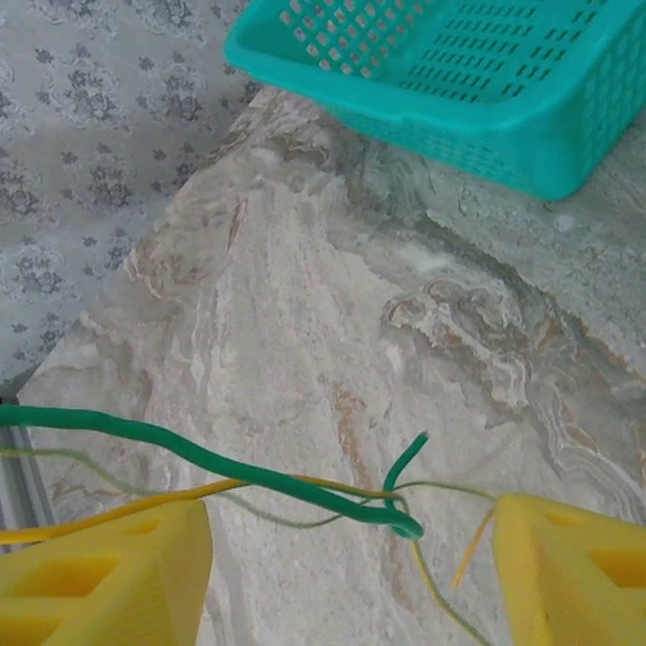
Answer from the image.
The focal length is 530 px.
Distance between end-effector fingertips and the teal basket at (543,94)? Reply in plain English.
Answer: 16.1cm, roughly.
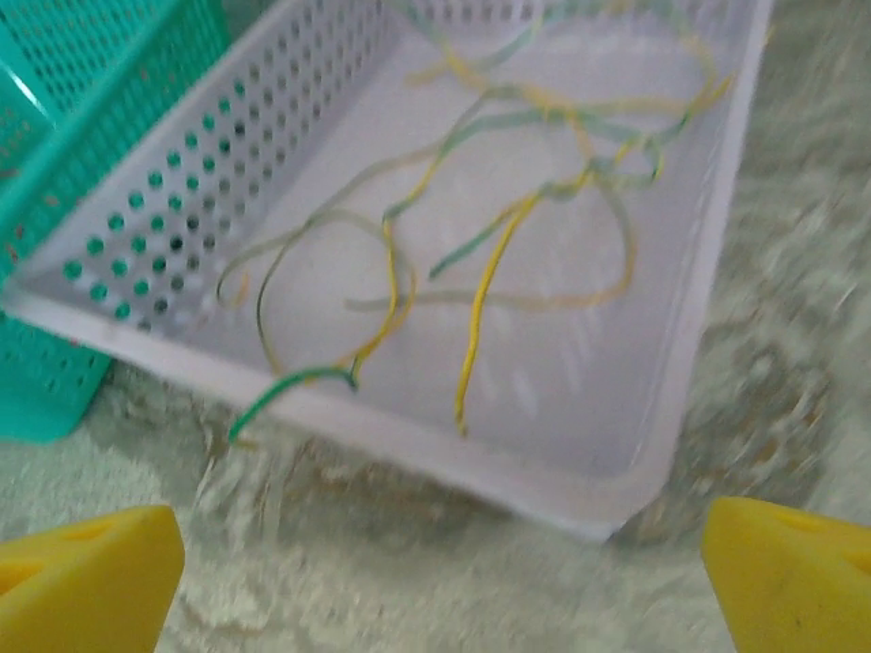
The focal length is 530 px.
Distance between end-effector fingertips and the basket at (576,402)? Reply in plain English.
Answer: 13.5cm, roughly.
